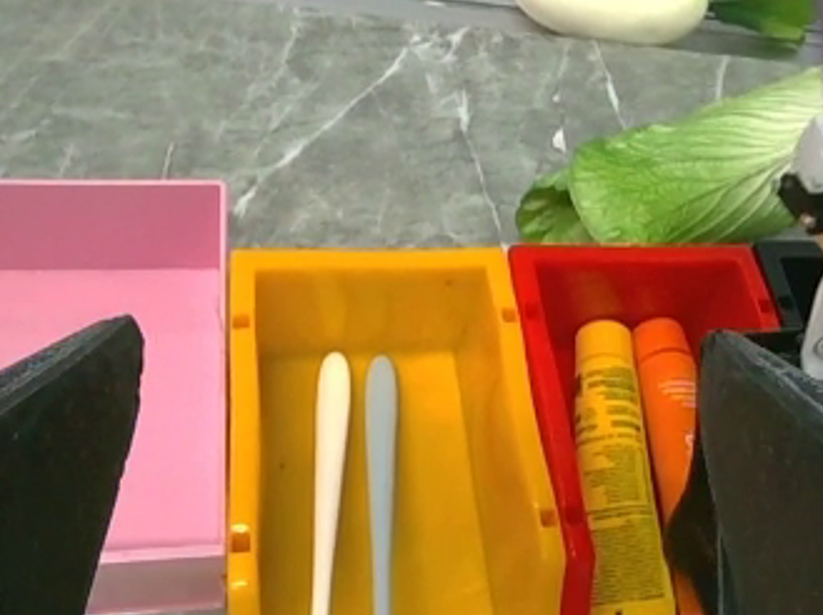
Q: Camera view: the yellow bin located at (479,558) left or right of the gripper? Answer in a sentence.
A: Relative to the end effector, the yellow bin falls on the right.
Q: Given the gripper's current pointing direction, how far ahead of the fingertips is the yellow bin? Answer in a sentence.
A: The forward offset of the yellow bin from the gripper's fingertips along the gripper's pointing direction is 8.2 cm.
